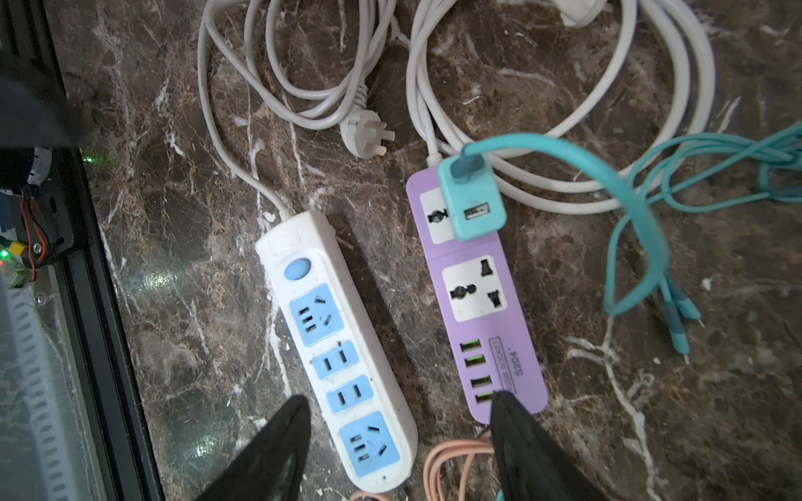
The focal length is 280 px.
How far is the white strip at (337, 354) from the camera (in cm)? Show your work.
Real size ≈ 5.6 cm
Edge pixels: (304, 369), (377, 338)
Size in the image = √((377 − 304)² + (369 − 338)²) = 79 px
Distance from the camera = focal length × real size / size in the image = 280 × 5.6 / 79 = 19.8 cm
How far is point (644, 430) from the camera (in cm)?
18.7
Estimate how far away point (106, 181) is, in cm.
27.9
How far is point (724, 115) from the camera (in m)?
0.185
